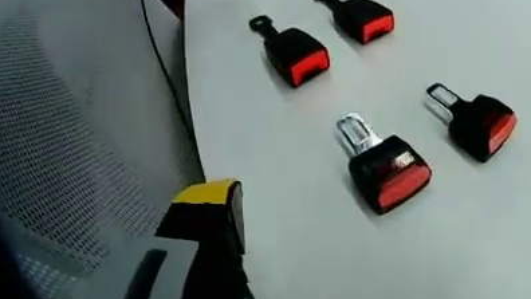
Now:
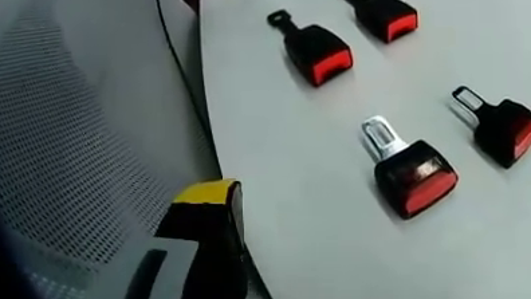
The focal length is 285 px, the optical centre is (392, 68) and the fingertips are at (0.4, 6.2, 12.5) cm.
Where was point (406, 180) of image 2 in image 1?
[380, 175]
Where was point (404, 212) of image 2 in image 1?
[378, 207]
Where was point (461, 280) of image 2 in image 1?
[439, 276]
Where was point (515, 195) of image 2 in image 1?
[492, 188]
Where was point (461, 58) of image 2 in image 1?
[439, 55]
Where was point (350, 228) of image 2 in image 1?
[326, 224]
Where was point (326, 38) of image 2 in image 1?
[304, 40]
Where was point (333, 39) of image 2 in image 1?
[311, 41]
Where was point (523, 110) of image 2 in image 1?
[497, 104]
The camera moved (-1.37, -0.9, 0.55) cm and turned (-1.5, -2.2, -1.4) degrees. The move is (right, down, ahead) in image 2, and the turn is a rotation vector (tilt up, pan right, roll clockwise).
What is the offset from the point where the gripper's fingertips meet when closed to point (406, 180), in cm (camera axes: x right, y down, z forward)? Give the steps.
Match in image 1: (380, 175)
Lens distortion: too large to triangulate
Estimated depth ~ 19.8 cm
Right of the camera ~ 1.0 cm
Down from the camera ~ 8.2 cm
Offset = (right, down, depth) - fingertips = (1.0, 8.2, 19.8) - (0.4, 6.2, 12.5) = (0.6, 2.0, 7.3) cm
If I closed now, would that point be between the fingertips? no
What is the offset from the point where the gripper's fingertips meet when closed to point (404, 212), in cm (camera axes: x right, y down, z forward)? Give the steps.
Match in image 1: (378, 207)
Lens distortion: too large to triangulate
Estimated depth ~ 19.4 cm
Right of the camera ~ 0.9 cm
Down from the camera ~ 10.8 cm
Offset = (right, down, depth) - fingertips = (0.9, 10.8, 19.4) - (0.4, 6.2, 12.5) = (0.5, 4.6, 6.9) cm
If I closed now, would that point be between the fingertips? no
